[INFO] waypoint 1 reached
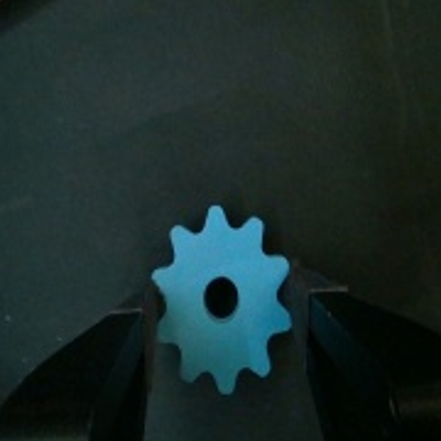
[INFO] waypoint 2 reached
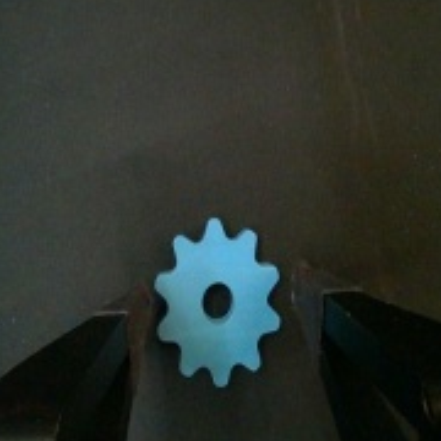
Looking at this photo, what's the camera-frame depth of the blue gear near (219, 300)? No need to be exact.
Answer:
About 15 centimeters.
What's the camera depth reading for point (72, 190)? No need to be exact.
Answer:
About 15 centimeters.
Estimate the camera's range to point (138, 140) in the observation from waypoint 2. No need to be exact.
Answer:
About 15 centimeters.
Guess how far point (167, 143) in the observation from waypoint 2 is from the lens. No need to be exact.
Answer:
About 15 centimeters.
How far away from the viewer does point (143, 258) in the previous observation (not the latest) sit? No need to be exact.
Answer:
About 16 centimeters.
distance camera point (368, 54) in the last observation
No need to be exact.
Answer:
About 15 centimeters.
